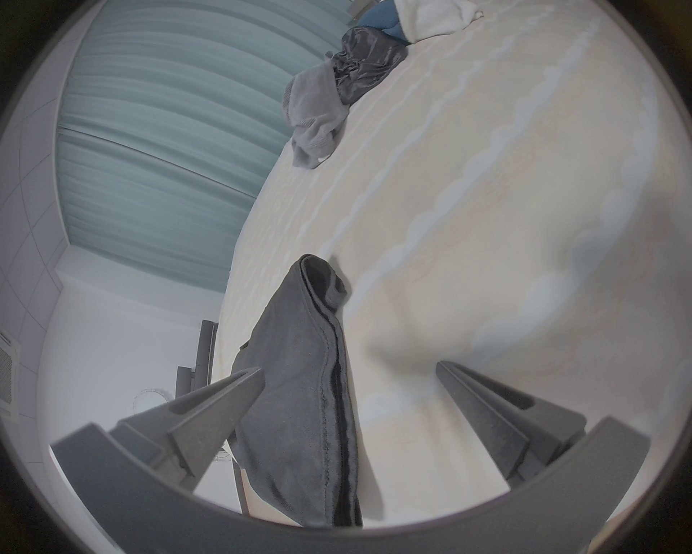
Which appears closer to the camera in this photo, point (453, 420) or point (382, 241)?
point (453, 420)

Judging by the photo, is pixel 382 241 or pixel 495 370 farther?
pixel 382 241

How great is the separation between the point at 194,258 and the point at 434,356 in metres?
2.50

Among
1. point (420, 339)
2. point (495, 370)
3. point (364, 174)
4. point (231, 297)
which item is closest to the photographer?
point (495, 370)

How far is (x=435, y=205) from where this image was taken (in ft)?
0.35

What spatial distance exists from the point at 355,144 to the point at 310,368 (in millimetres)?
261

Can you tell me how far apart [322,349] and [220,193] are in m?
1.79

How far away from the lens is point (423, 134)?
0.13 m

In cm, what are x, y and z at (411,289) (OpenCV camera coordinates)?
(3.9, 0.7, 10.7)

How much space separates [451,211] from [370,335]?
9.3cm

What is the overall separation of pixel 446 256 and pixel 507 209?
0.04 meters

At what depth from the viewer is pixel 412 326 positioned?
0.326 ft

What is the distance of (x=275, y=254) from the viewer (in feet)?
1.11

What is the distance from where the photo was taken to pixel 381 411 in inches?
3.80

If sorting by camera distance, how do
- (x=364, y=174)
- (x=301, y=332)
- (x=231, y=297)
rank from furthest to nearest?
1. (x=231, y=297)
2. (x=364, y=174)
3. (x=301, y=332)

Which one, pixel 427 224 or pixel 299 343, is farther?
pixel 299 343

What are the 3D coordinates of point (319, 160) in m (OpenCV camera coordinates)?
(-0.045, -0.201, 0.288)

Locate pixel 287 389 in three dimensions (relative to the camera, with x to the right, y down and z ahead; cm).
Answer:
(-5.3, 10.2, 15.1)

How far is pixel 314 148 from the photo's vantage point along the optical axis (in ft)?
0.86

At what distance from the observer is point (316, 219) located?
234 millimetres

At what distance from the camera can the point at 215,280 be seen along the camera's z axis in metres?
2.16

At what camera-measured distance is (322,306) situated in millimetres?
146

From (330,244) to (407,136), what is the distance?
129 mm
